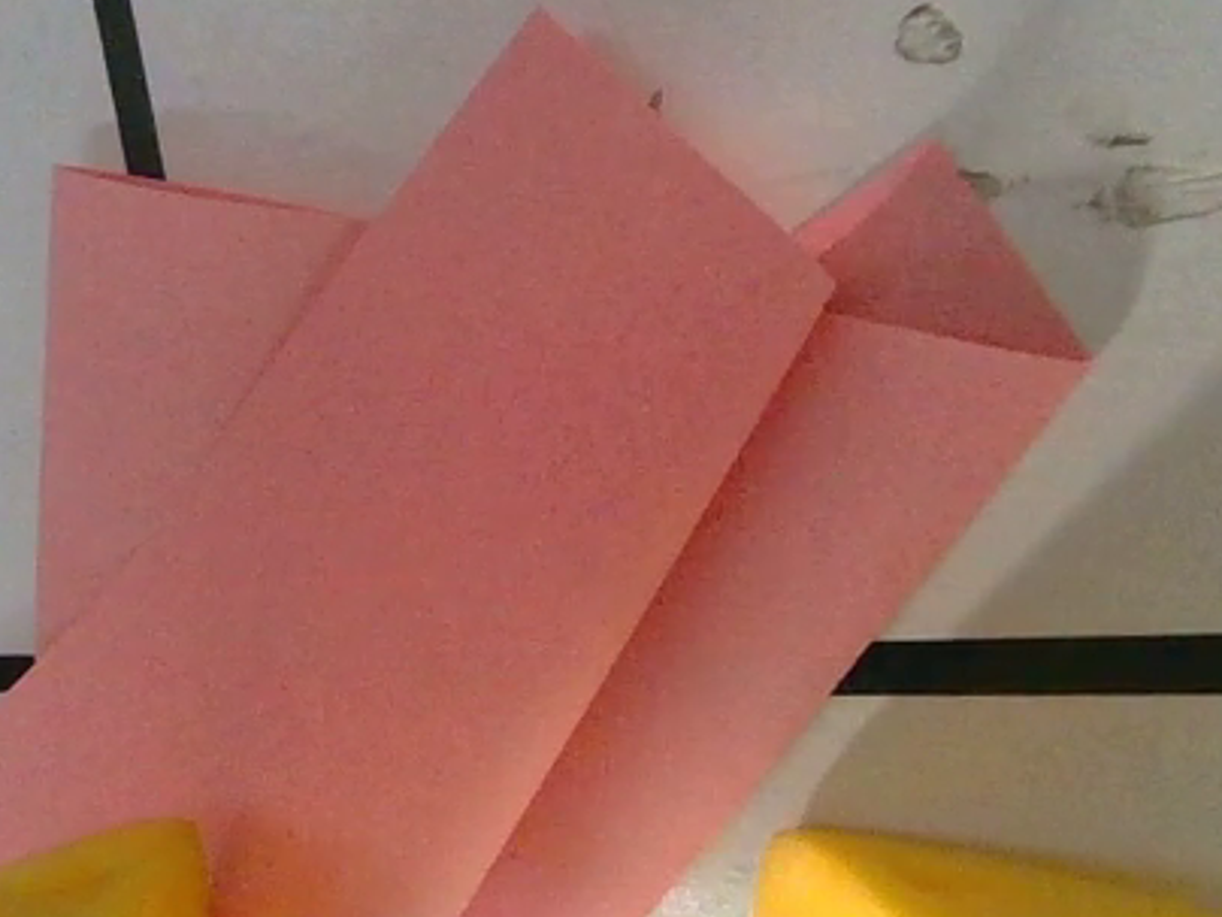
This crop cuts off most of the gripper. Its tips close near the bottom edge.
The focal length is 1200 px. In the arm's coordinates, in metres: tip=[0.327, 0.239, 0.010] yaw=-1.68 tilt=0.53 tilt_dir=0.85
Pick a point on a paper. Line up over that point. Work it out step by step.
Paper: at (352, 649)
Going straight down, the gripper lands at: (494, 877)
Offset right in the image ≈ -0.010 m
Offset up in the image ≈ 0.018 m
Image right, in the arm's axes = (cos(yaw), sin(yaw)) = (cos(-1.68), sin(-1.68)) = (-0.109, -0.994)
Image up, in the arm's axes = (-sin(yaw), cos(yaw)) = (0.994, -0.109)
Move = offset right * image right + offset up * image up = -0.010 * (-0.109, -0.994) + 0.018 * (0.994, -0.109) = (0.019, 0.008) m
Target = tip + move = (0.327, 0.239) + (0.019, 0.008) = (0.346, 0.247) m
Distance to move = sqrt(0.019^2 + 0.008^2) = 0.021 m
Lined up already (within 0.02 m)? 0.021 >= 0.02, so no
